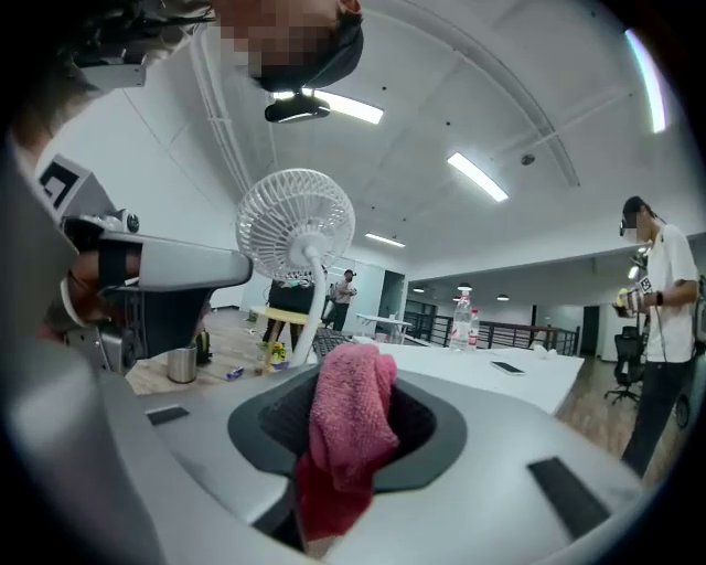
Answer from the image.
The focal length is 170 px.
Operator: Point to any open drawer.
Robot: open drawer not found
